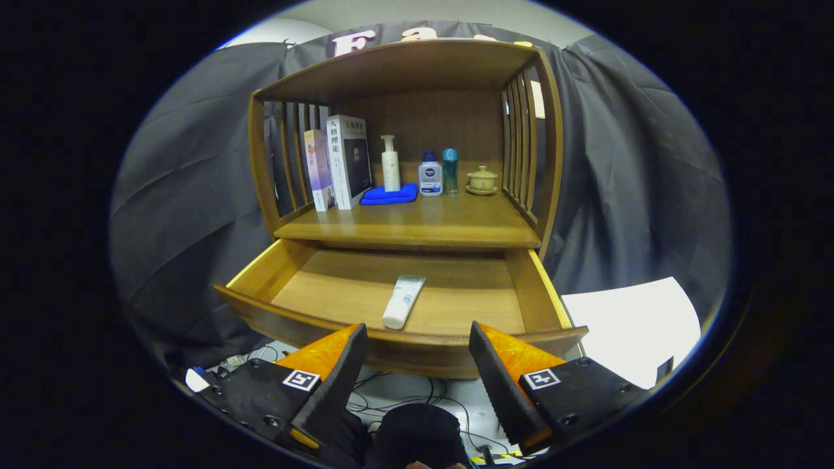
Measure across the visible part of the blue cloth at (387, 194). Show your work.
True span ≈ 13.6 cm
Edges: (363, 197), (417, 192)
Span in pixels = √((417 − 363)² + (197 − 192)²) = 54 px
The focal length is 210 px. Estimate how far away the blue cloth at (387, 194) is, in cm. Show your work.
Depth = focal length × true span / span in pixels = 210 × 13.6 / 54 = 52.9 cm
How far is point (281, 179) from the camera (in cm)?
82.3
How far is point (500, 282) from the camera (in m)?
0.40
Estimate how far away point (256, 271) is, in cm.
32.2
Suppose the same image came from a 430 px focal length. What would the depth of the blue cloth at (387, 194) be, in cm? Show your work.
Depth = focal length × true span / span in pixels = 430 × 13.6 / 54 = 108.3 cm
